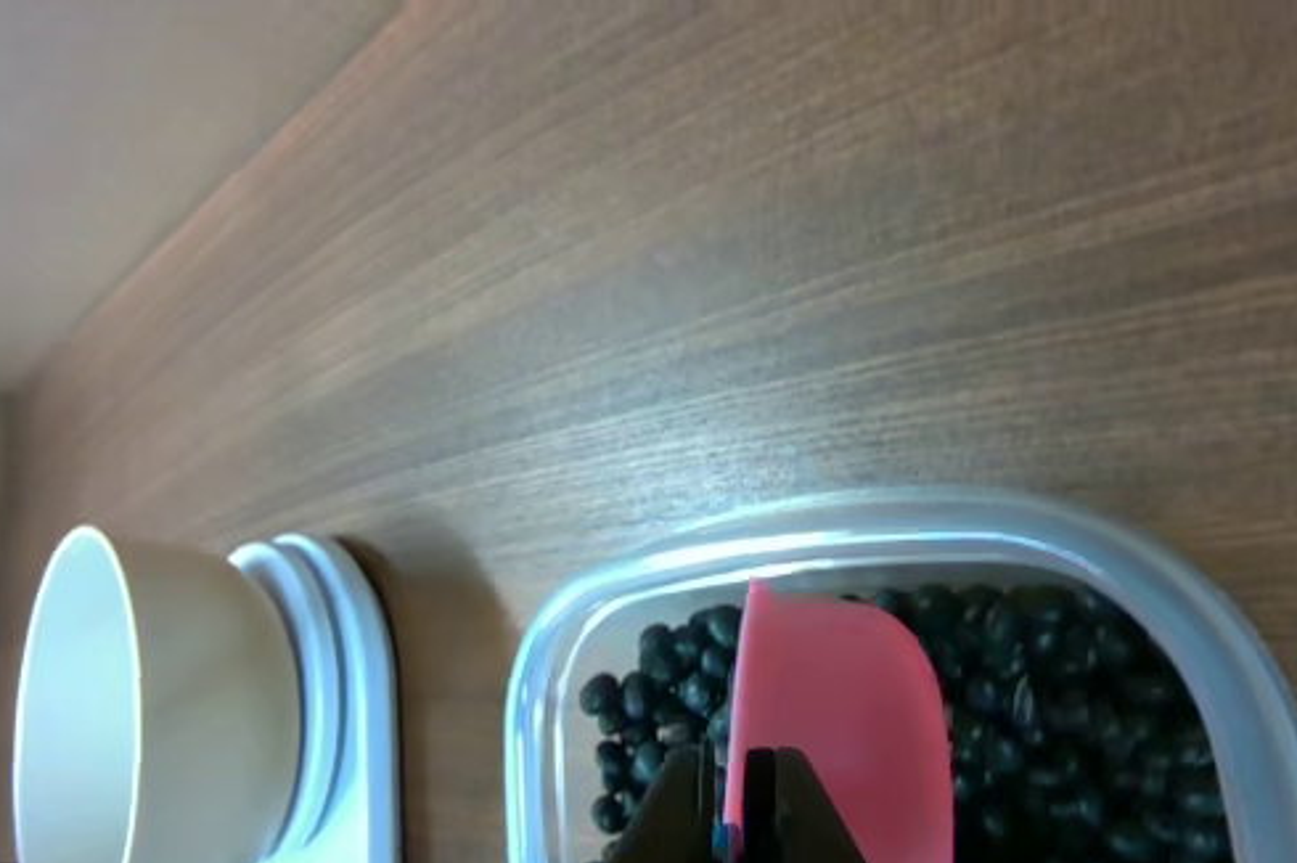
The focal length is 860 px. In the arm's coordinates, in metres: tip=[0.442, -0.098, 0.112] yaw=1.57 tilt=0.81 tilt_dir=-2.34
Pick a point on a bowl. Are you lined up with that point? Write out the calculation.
Bowl: pixel (835, 544)
Going straight down, the gripper lands at: (1039, 689)
Gap right in the image ~ -0.019 m
Gap up in the image ~ 0.028 m
Image right, in the arm's axes = (cos(yaw), sin(yaw)) = (cos(1.57), sin(1.57)) = (0.001, 1.000)
Image up, in the arm's axes = (-sin(yaw), cos(yaw)) = (-1.000, 0.001)
Move = gap right * image right + gap up * image up = -0.019 * (0.001, 1.000) + 0.028 * (-1.000, 0.001) = (-0.028, -0.019) m
Target = tip + move = (0.442, -0.098) + (-0.028, -0.019) = (0.414, -0.117) m
Distance to move = sqrt((-0.028)**2 + (-0.019)**2) = 0.034 m
Lined up (within 0.02 m)? 0.034 >= 0.02, so no
